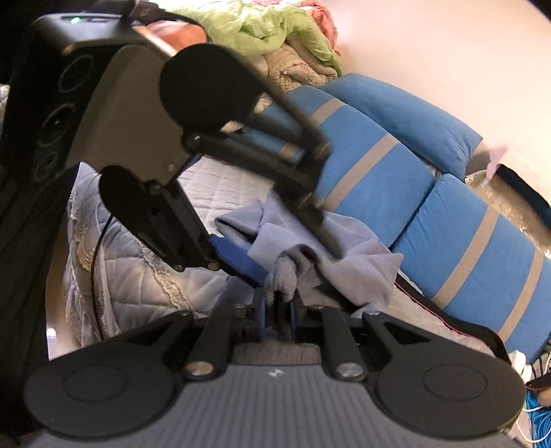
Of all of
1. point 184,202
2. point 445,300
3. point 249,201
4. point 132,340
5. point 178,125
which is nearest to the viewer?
point 132,340

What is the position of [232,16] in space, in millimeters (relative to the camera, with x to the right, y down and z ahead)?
(-107, -567, 483)

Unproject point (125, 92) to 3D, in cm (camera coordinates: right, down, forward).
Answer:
(-6.3, -5.9, 8.3)

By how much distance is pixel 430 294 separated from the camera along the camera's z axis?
21.40 inches

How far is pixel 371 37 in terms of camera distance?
93.7 cm

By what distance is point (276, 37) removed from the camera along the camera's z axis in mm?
625

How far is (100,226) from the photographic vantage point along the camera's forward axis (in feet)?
0.759

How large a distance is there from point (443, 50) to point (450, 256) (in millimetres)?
975

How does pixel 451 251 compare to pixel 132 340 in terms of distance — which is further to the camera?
pixel 451 251

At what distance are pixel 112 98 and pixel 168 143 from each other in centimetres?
3.5

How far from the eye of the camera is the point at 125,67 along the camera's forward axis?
0.248 ft

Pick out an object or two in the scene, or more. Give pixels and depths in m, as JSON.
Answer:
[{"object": "bed", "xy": [137, 276], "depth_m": 0.202}]

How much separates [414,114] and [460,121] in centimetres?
23.1

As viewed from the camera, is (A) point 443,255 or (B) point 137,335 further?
(A) point 443,255

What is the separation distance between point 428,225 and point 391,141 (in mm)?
278

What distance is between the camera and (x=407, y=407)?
3.9 cm

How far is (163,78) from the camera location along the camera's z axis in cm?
8.5

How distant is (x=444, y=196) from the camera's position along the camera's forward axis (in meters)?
0.584
